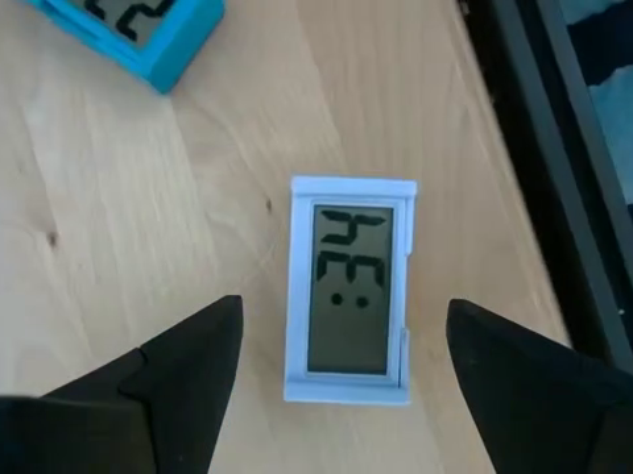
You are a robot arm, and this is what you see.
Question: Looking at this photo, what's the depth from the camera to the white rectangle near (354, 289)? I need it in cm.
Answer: 12 cm

